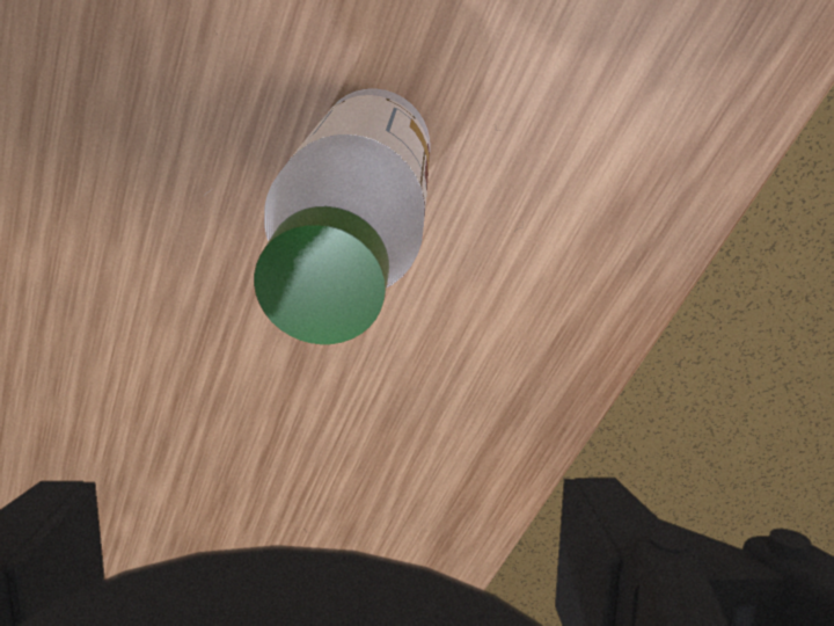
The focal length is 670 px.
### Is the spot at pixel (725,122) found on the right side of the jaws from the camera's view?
yep

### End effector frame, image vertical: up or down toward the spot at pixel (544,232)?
up

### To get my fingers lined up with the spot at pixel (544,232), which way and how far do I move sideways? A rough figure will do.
3 in right

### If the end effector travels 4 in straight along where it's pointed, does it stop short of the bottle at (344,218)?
nope

